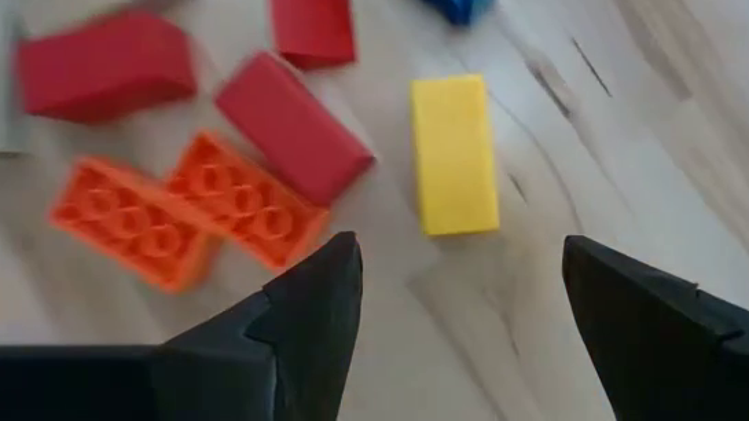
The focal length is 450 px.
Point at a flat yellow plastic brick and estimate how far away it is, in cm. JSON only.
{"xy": [455, 153], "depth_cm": 17.3}
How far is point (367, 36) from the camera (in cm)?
20.6
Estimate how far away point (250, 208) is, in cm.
18.4
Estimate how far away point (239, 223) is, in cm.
18.8
